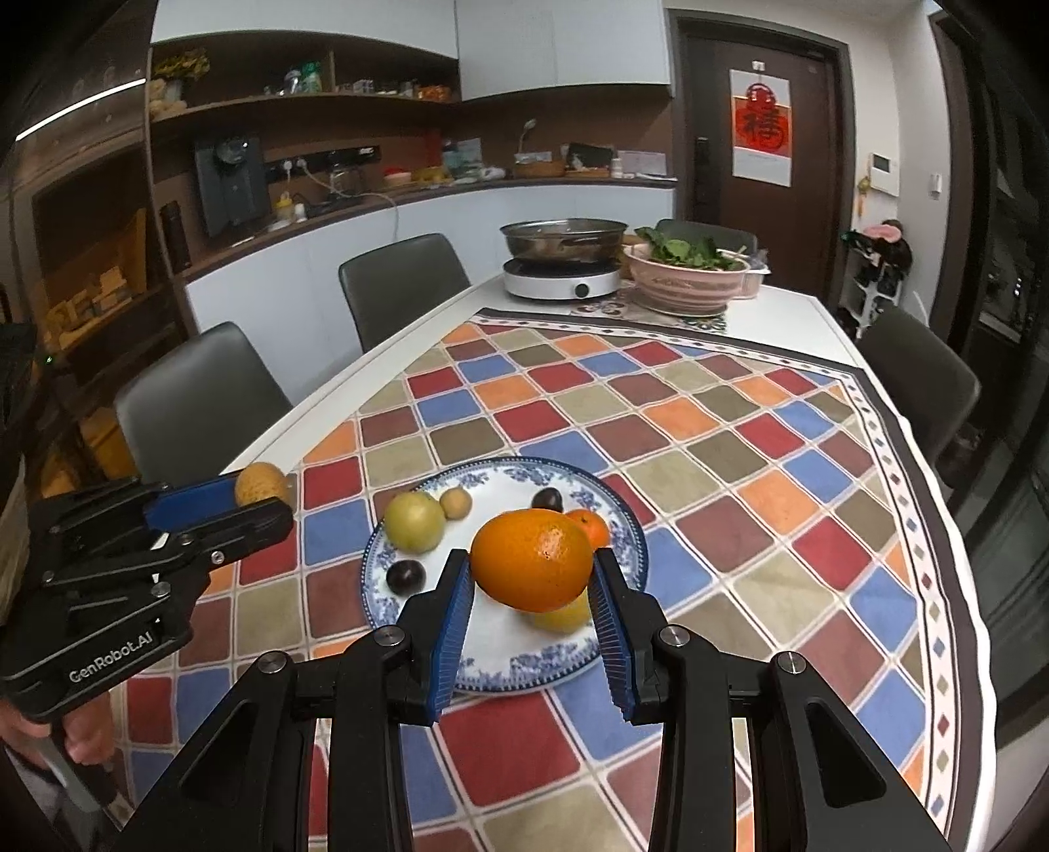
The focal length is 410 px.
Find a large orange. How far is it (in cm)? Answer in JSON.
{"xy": [530, 557], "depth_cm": 10.5}
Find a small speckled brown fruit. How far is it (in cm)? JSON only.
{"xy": [260, 480], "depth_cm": 13.7}
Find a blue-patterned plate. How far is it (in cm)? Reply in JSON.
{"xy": [508, 655], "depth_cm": 23.6}
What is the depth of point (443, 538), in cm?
32.3
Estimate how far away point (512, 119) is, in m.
1.640
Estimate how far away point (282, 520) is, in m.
0.134
